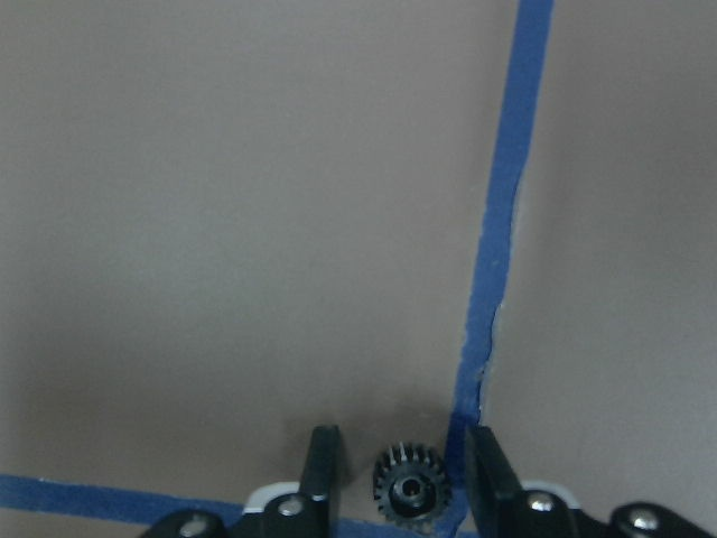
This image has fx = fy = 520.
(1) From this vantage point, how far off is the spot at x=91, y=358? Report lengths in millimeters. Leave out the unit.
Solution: 151
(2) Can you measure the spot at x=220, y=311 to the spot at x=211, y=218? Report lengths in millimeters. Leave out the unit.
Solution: 27
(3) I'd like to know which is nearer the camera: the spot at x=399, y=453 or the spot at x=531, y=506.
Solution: spot at x=531, y=506
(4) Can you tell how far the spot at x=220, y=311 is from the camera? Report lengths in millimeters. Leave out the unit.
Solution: 151
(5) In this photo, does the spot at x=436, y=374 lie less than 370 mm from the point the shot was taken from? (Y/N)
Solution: Y.
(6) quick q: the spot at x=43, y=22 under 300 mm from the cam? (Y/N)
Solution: Y.
